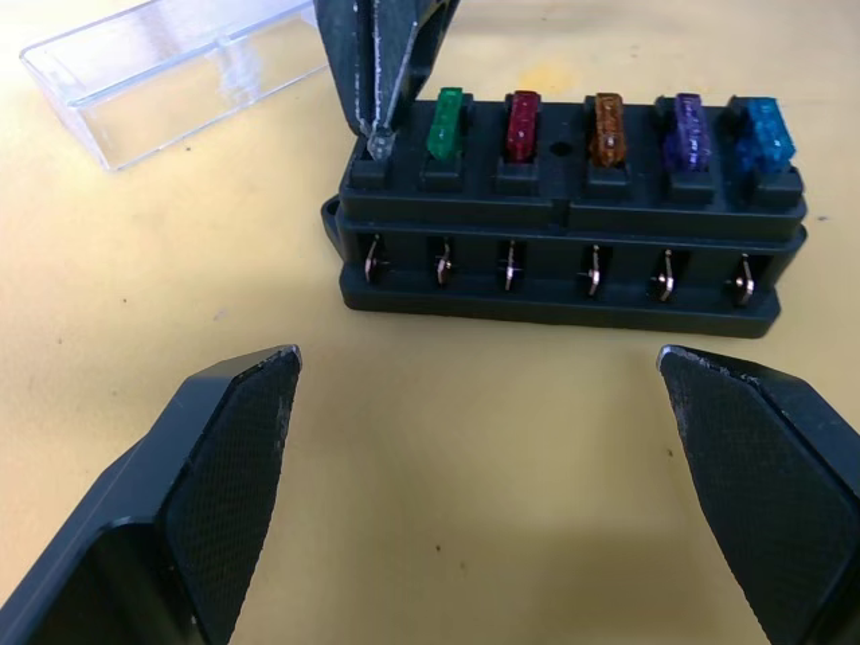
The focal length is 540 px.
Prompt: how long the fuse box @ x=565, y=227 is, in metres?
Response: 0.091 metres.

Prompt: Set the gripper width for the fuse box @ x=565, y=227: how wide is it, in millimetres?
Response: 49 millimetres.

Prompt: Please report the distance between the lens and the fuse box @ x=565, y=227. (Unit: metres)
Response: 0.110 metres.

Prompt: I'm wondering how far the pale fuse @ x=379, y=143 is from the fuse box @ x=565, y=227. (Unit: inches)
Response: 1.7 inches.

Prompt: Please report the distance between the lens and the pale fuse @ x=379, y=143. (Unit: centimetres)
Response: 11.2 centimetres.

